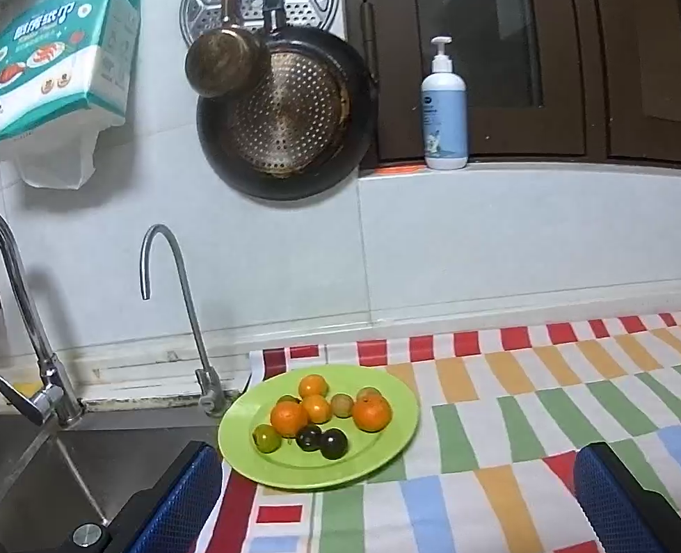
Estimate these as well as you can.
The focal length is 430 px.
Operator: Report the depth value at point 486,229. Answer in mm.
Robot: 562 millimeters
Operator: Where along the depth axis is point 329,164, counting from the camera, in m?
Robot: 0.508 meters
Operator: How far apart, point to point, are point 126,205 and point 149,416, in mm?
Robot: 298 millimeters
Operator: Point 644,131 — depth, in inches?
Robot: 22.3 inches
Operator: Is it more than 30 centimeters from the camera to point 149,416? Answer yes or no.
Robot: yes
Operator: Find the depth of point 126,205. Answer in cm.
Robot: 55.6 centimeters
